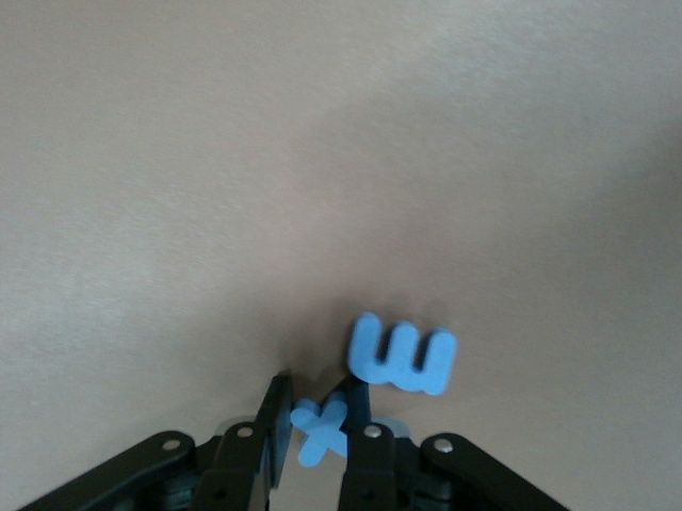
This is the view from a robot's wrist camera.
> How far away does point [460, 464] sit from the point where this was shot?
around 10.2 cm
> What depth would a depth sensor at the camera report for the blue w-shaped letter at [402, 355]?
around 14.6 cm
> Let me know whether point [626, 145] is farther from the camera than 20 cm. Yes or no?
no
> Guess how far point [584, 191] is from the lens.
around 14.5 cm
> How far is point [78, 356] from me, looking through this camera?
around 15.6 cm
